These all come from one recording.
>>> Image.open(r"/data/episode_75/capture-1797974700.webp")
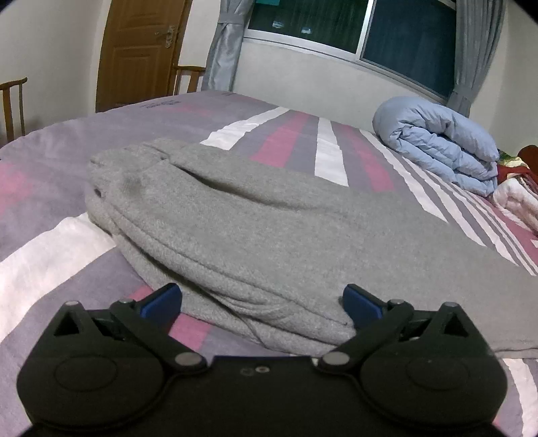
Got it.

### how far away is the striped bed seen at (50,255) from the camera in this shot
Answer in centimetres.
12.8 cm

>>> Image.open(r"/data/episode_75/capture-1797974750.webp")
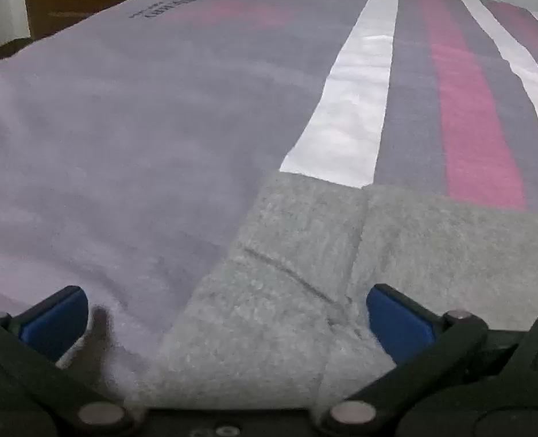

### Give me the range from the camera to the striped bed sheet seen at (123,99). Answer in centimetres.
29.2 cm

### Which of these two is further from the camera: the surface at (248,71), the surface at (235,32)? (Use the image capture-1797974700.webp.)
The surface at (248,71)

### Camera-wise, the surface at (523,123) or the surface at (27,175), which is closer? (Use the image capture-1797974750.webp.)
The surface at (27,175)

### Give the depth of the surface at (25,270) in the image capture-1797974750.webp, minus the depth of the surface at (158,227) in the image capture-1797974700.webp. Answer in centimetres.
2.8 cm

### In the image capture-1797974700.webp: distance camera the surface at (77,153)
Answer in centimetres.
25.9 cm

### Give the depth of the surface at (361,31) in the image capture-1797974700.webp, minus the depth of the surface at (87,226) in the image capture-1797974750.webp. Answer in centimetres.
102.2 cm

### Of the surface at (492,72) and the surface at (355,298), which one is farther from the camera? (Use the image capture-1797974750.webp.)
The surface at (492,72)

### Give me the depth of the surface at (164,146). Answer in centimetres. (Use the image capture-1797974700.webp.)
23.3 cm

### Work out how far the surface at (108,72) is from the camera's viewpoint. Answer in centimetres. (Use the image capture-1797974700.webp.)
145.4 cm

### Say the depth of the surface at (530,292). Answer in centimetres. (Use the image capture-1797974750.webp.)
16.2 cm

